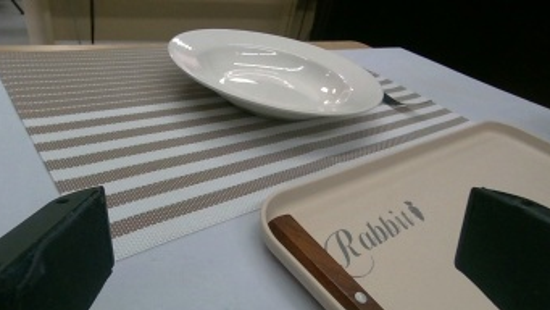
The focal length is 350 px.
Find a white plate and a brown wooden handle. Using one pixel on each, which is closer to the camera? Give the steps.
White plate: pixel (283, 78), depth: about 39.7 cm
Brown wooden handle: pixel (310, 254), depth: about 17.9 cm
Depths: 17.9 < 39.7
Closer to the camera: brown wooden handle
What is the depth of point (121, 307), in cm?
15.2
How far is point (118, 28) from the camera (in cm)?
140.3
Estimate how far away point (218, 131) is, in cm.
28.8
